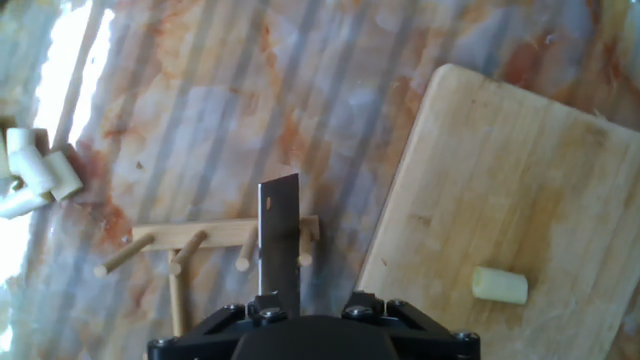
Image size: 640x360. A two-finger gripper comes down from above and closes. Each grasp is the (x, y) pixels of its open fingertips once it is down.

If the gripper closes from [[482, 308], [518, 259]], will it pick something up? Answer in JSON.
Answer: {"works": true}

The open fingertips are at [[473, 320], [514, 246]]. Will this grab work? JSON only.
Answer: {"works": true}

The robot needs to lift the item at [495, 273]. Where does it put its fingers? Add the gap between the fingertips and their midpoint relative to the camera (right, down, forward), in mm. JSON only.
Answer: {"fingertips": [[491, 308], [501, 254]], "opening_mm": 48, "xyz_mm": [149, 91, 390]}

